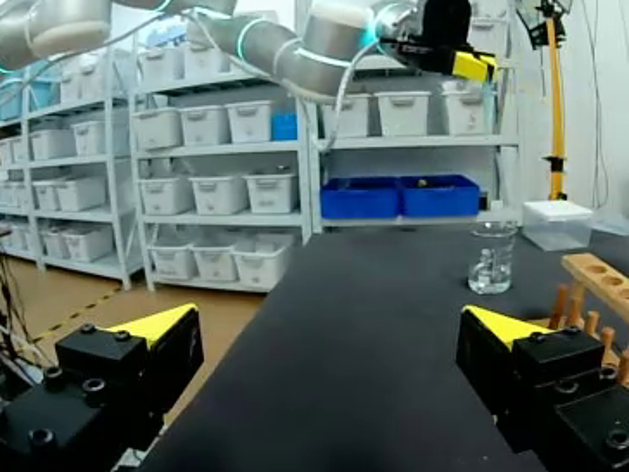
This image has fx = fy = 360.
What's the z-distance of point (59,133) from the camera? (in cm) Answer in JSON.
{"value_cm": 238.7}
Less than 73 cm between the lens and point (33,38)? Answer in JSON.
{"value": true}
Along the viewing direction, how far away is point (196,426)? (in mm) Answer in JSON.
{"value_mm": 245}
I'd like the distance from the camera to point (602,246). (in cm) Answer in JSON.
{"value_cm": 51.3}
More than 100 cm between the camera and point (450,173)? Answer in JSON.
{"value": true}
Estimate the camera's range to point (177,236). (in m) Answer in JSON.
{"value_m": 2.476}
